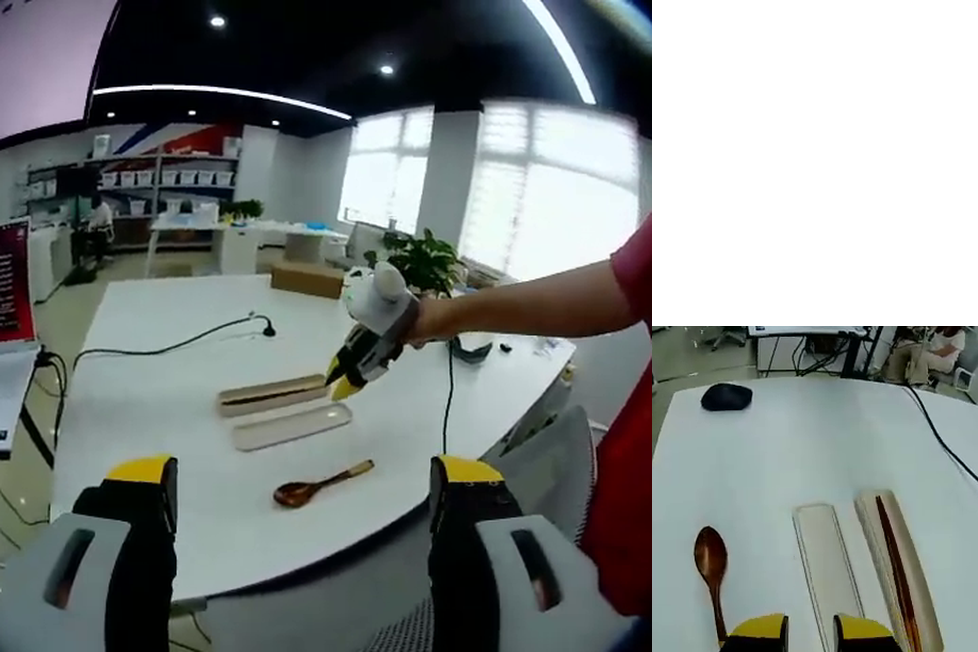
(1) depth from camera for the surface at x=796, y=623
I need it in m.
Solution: 0.215
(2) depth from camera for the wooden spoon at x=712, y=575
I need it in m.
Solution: 0.218
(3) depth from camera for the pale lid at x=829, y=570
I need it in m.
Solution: 0.254
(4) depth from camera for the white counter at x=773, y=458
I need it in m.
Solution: 0.335
